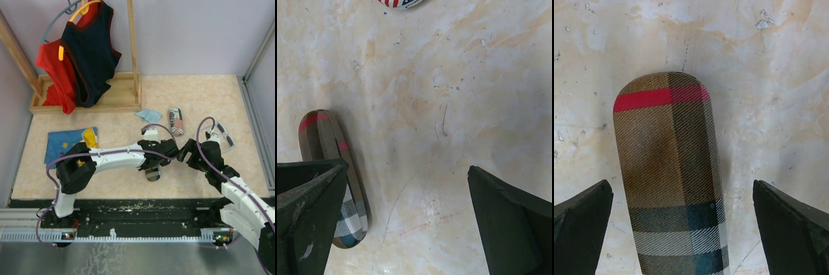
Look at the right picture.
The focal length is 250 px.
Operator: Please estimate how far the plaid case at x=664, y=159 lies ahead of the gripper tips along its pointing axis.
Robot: 0.7 cm
